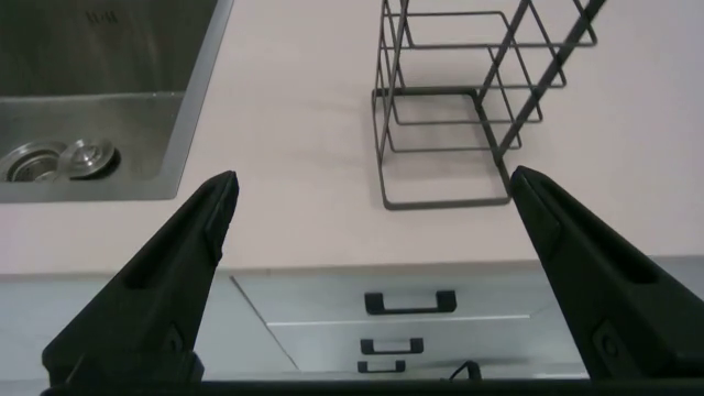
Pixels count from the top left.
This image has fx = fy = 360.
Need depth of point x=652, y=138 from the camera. Somewhere near 38.0 cm.
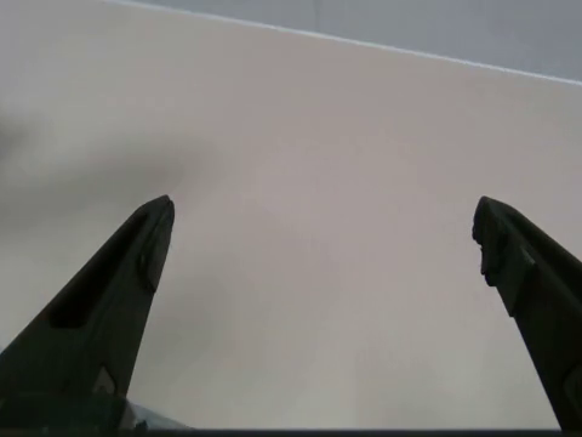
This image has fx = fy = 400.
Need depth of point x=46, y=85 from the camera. Somewhere near 51.2 cm.
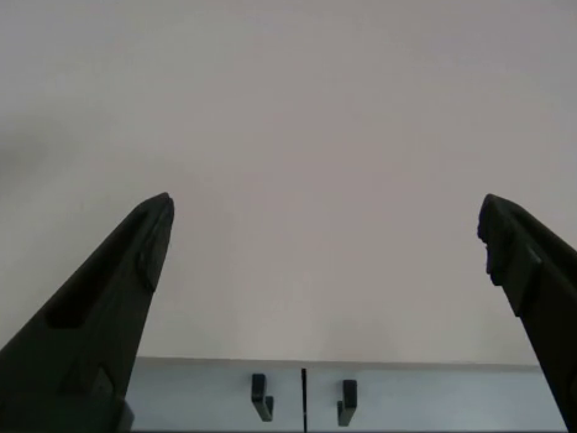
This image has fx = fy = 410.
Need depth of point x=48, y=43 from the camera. Somewhere near 45.0 cm.
